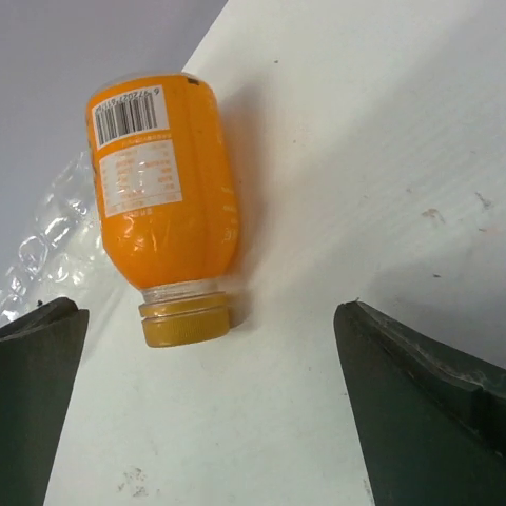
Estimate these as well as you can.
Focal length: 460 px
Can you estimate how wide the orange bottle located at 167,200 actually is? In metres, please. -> ~0.059 metres
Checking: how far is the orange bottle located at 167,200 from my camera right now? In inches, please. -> ~7.3 inches
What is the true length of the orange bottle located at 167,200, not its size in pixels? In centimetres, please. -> ~11.3 centimetres
